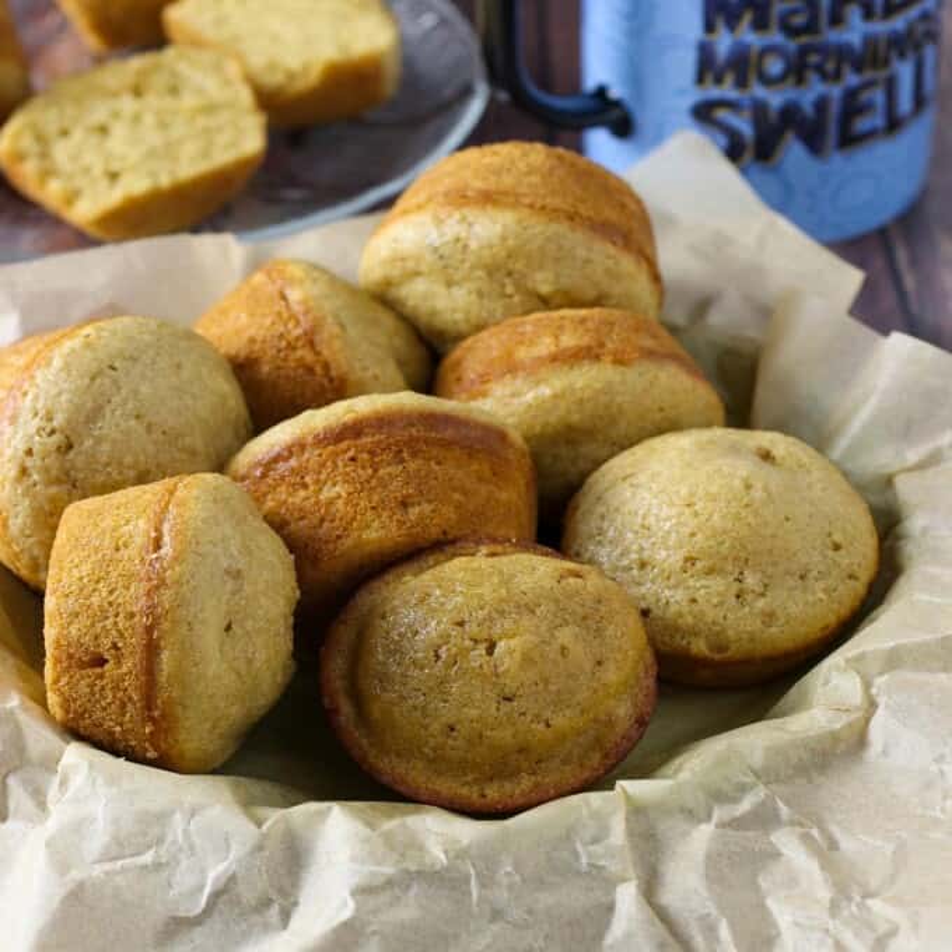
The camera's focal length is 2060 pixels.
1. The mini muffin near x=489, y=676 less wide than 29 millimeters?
No
